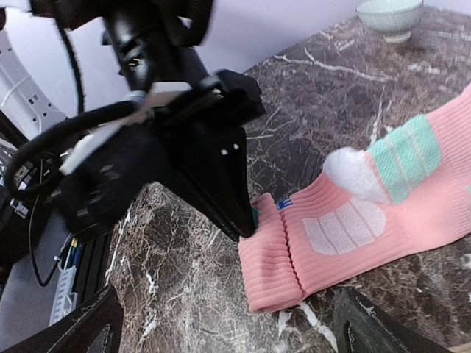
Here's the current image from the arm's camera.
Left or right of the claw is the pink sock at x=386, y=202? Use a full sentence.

To bring the tool in line with the pink sock at x=386, y=202, nudge it right.

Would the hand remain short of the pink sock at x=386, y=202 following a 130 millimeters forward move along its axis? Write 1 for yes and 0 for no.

0

